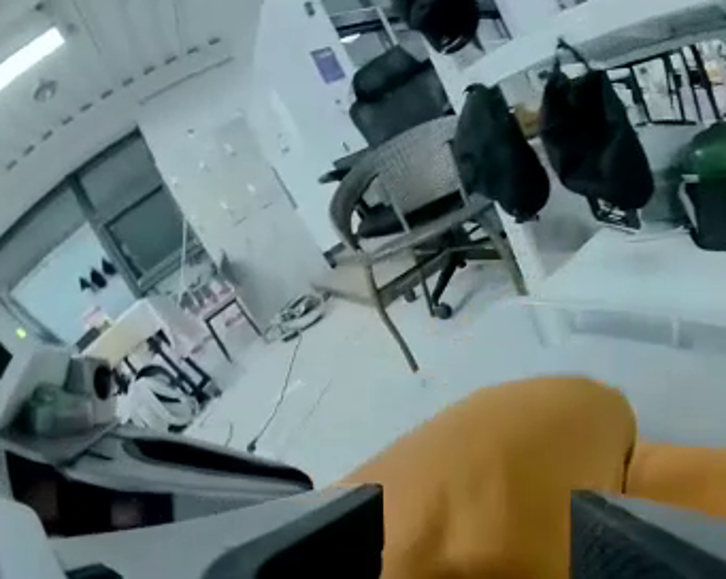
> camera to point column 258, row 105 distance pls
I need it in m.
about 3.428 metres
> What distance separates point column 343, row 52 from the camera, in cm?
about 388.4 centimetres
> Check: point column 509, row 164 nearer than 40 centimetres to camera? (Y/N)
N
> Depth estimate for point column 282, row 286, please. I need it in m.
about 3.380 metres
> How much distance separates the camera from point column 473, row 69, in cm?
about 53.0 centimetres
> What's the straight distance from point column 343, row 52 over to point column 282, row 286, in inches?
about 120.4 inches
